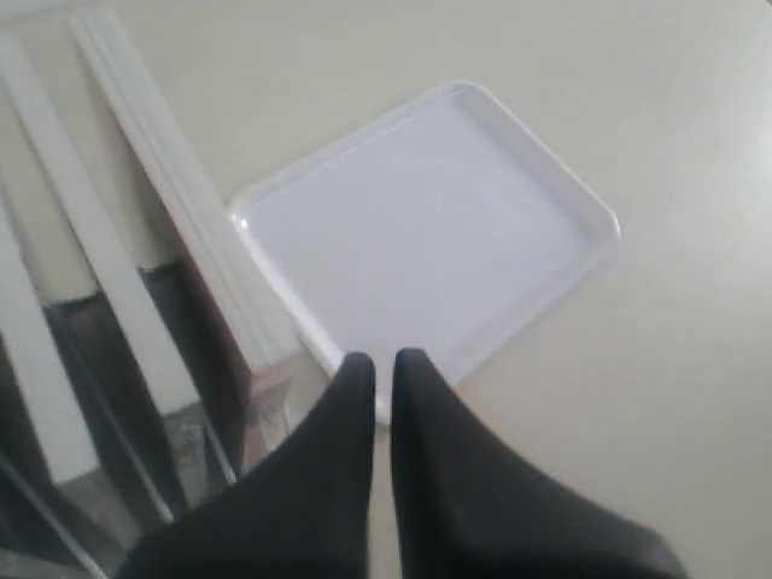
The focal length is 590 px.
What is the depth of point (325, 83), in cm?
49.0
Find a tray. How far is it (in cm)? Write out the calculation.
Location: (422, 230)
Edges: (364, 128), (502, 343)
Size in pixels = sqrt((502 - 364)^2 + (343 - 128)^2) = 255 px
Actual size ≈ 20.0 cm
Depth = focal length * actual size / size in pixels = 590 * 20.0 / 255 = 46.3 cm
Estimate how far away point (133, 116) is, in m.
0.189
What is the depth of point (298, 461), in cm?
7.5
